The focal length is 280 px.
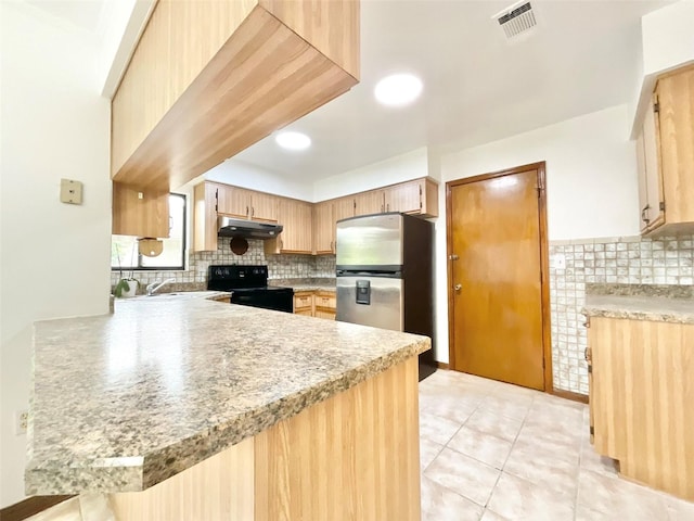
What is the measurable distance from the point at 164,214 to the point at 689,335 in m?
2.76

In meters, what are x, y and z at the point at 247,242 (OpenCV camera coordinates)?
(-1.31, -0.24, 3.72)

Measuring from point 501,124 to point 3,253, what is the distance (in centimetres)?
326

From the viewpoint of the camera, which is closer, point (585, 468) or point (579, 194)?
point (585, 468)

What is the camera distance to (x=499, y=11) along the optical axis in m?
1.38

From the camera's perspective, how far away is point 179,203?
3.13 metres

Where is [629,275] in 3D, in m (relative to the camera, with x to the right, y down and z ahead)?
(2.12, 0.11, 2.12)

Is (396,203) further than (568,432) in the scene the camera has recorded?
Yes

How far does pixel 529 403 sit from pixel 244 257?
334 cm

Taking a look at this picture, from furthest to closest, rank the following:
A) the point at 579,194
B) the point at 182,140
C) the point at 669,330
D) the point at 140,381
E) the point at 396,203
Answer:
the point at 396,203 > the point at 579,194 > the point at 669,330 > the point at 182,140 > the point at 140,381

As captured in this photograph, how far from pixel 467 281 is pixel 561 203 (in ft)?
3.49

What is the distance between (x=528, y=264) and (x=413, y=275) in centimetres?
104

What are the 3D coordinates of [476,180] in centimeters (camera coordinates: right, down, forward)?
(135, -83, 295)

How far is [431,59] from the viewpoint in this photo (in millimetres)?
1687

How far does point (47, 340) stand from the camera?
2.74ft

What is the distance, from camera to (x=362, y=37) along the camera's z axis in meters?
1.53

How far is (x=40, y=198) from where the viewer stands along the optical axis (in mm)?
1216

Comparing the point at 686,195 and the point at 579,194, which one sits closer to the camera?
the point at 686,195

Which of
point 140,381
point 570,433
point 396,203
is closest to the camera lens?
point 140,381

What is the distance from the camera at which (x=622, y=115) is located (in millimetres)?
2205

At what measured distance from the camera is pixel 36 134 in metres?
1.21

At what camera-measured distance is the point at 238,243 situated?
3623mm

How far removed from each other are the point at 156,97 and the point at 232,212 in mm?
2422
